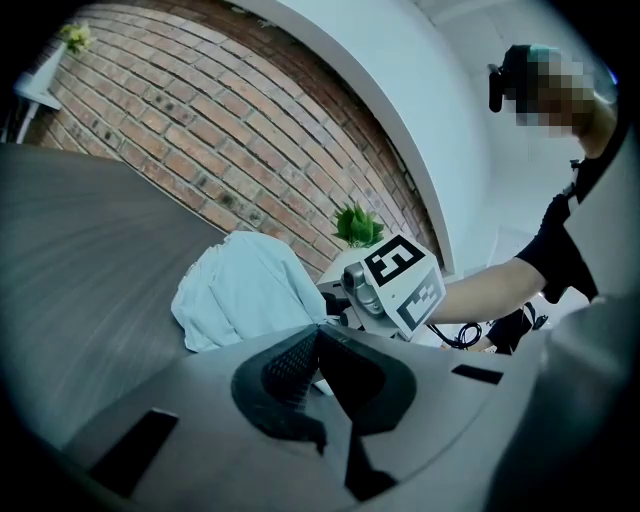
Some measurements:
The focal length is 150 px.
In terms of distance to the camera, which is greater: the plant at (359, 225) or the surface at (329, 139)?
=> The surface at (329, 139)
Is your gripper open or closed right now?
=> Closed, or very nearly so.
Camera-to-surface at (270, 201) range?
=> 45.6cm
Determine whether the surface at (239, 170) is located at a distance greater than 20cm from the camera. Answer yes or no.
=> Yes
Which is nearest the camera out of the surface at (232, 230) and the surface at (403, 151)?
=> The surface at (232, 230)
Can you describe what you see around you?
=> A pale, crumpled cloth lies just beyond my black gripper fingers, beside a grey surface on the left. A person in a dark top, with the face blurred out, reaches in from the right towards a white device with black-and-white square markers. Behind them are a brick wall, a white arch and some green plants.
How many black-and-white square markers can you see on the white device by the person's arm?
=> I can see two markers on it.
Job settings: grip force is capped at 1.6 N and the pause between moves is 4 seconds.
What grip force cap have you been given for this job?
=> The grip force is capped at 1.6 N.
